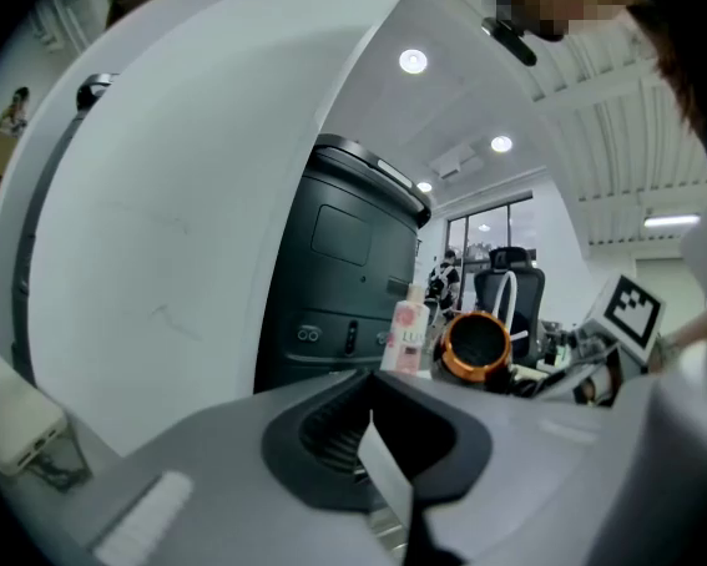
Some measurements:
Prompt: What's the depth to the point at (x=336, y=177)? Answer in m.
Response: 0.455 m.

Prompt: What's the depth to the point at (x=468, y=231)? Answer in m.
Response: 5.830 m.

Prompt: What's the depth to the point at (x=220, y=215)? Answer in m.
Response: 0.099 m.

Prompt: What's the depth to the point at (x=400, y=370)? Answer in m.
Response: 0.290 m.

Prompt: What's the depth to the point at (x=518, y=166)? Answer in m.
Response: 3.601 m.

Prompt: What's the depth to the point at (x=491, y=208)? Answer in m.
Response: 5.034 m.

